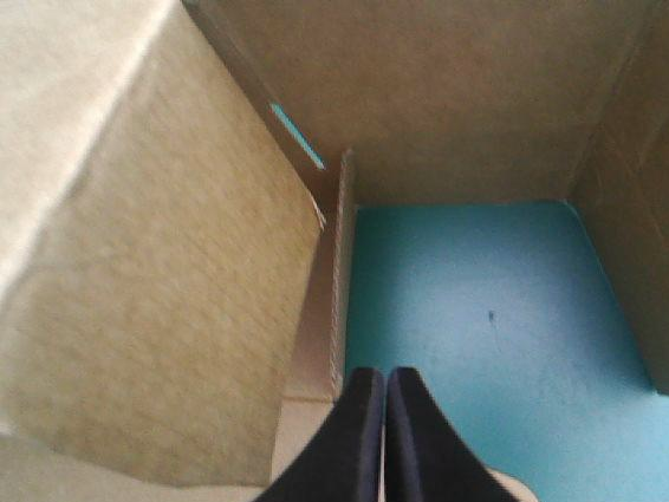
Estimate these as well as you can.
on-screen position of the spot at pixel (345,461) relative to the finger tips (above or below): Below.
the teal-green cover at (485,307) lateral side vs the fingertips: Right.
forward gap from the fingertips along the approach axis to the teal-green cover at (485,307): 0.153 metres.
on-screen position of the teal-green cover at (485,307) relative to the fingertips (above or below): Above.
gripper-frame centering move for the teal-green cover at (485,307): Right: 0.050 metres, then down: 0.050 metres.
